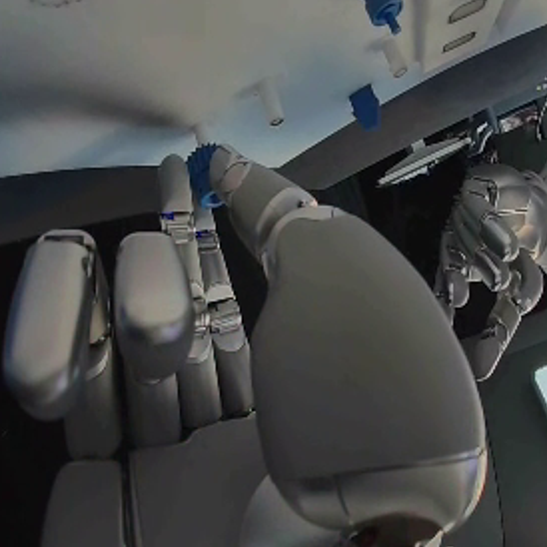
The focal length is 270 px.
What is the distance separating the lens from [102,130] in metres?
0.101

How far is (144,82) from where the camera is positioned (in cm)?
9.0

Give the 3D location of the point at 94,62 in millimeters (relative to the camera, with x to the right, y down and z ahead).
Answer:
(-60, -56, 67)

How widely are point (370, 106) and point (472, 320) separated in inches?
123.43

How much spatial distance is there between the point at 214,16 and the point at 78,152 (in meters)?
0.083

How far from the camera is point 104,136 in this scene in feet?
0.348

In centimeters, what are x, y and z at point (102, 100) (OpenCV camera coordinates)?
(-6.8, -5.5, 8.5)

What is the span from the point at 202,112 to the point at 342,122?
0.529 feet

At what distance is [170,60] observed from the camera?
8.6 cm

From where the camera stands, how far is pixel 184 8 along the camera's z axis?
0.067 metres

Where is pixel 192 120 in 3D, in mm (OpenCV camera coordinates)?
(-45, -67, 135)

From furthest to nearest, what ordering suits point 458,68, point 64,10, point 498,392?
point 498,392
point 458,68
point 64,10

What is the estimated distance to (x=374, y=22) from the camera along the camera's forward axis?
0.086m

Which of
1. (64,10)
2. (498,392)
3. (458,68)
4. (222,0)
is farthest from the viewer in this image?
(498,392)

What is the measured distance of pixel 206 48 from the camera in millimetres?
89

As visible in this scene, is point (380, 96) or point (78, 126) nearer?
point (78, 126)

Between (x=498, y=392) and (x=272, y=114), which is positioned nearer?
(x=272, y=114)

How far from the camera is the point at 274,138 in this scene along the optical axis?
21.7 cm

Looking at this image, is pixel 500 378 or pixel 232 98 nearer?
pixel 232 98

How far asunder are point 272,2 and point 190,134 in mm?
85

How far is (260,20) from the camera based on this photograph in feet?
0.285

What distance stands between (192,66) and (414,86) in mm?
222

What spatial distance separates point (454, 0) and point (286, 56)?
0.091m
